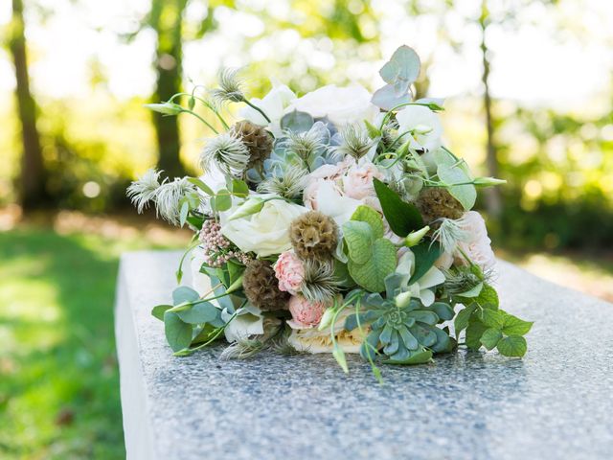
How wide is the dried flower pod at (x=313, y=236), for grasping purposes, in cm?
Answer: Somewhere near 4.2 centimetres.
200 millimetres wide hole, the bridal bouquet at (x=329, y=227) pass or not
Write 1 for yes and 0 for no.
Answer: 0
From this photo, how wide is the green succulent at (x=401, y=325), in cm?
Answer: About 9.1 centimetres across.
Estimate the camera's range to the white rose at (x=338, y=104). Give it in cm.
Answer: Around 99.7 centimetres.
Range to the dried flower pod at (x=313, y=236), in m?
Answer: Maybe 0.882 metres.
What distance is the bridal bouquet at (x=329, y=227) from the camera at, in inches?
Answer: Roughly 35.1 inches from the viewpoint.
